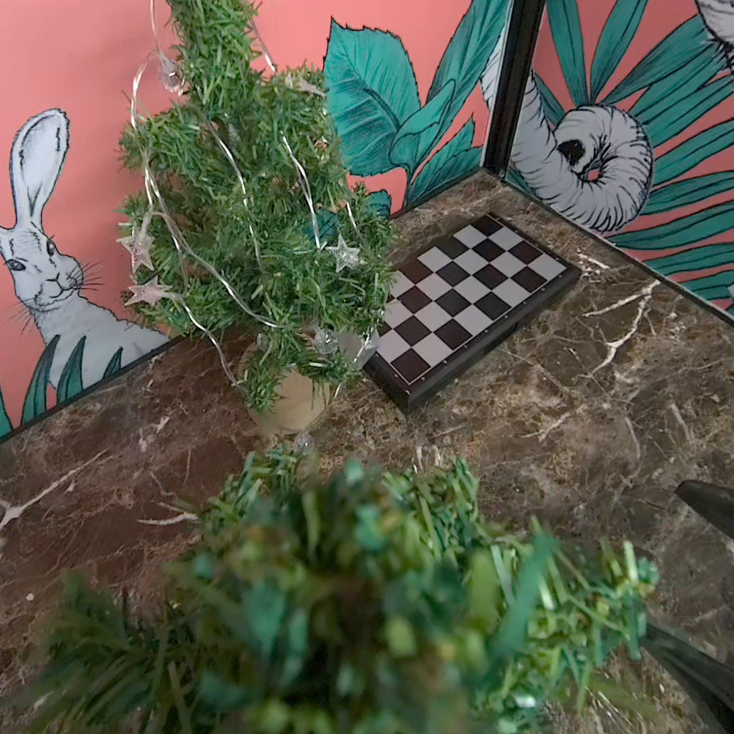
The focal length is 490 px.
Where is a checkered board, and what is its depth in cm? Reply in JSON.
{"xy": [485, 276], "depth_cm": 60.4}
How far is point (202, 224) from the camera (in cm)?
30.9
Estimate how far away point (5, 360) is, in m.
0.526
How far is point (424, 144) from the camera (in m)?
0.726
